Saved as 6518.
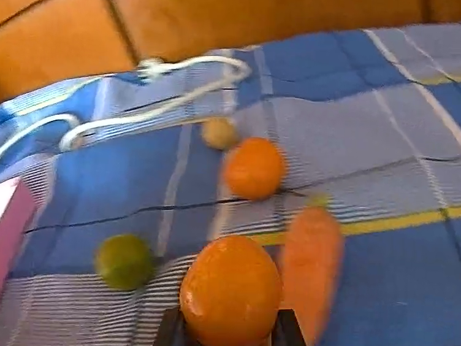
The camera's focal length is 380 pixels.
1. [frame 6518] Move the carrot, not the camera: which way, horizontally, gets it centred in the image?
Left.
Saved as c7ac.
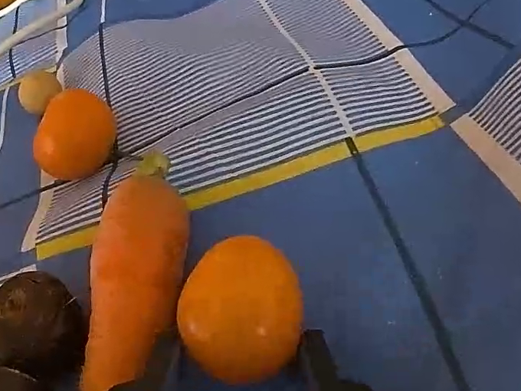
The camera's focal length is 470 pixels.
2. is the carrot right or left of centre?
Left.
